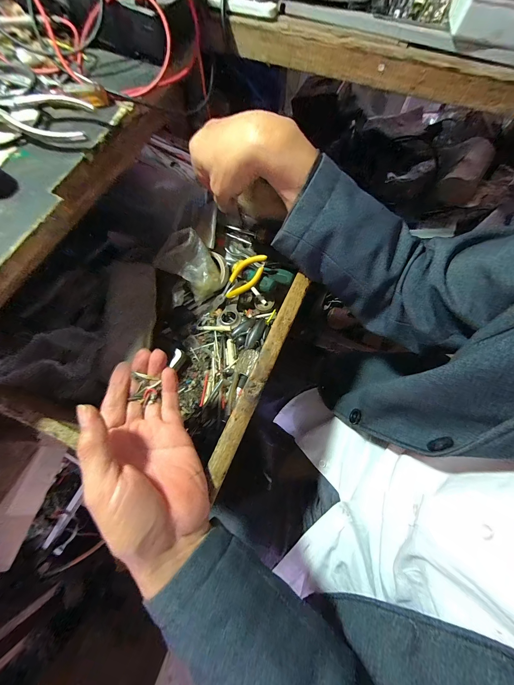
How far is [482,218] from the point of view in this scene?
551 millimetres

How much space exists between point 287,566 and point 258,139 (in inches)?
21.36

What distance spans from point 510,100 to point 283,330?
352 mm

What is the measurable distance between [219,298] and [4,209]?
0.785ft

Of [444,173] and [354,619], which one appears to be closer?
[354,619]

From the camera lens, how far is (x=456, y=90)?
296 millimetres

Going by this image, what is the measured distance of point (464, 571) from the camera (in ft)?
0.601

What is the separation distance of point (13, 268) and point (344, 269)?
0.305 meters

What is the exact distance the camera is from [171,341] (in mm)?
395

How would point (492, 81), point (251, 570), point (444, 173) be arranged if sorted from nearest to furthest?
point (251, 570) → point (492, 81) → point (444, 173)

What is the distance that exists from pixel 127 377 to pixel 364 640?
1.051 feet

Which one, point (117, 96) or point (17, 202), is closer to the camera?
point (17, 202)

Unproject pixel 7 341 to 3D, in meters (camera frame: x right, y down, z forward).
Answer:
(-0.288, -0.001, 0.302)

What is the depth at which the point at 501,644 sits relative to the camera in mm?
161

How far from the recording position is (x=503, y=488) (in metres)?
0.194

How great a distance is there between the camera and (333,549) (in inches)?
14.44

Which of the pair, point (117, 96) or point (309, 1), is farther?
point (309, 1)

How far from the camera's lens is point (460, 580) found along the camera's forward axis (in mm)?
185

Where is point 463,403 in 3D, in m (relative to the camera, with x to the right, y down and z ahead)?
(0.172, 0.051, 0.217)

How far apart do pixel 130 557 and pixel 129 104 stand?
398 millimetres

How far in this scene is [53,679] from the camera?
69.3 cm

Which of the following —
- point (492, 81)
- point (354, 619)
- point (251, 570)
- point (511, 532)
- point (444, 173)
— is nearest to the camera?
point (511, 532)

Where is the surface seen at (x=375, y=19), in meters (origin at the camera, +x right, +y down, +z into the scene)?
(0.132, -0.360, 0.291)
